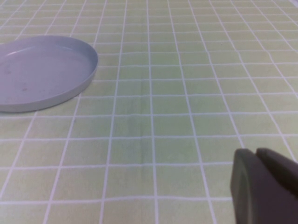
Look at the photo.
The blue plate at (88, 70) has a depth from the camera of 461 millimetres.
The 3D distance between the blue plate at (88, 70) and pixel (111, 154) comes to 190 millimetres.
As the crow flies, pixel (251, 87) to pixel (125, 6) is 402 millimetres.
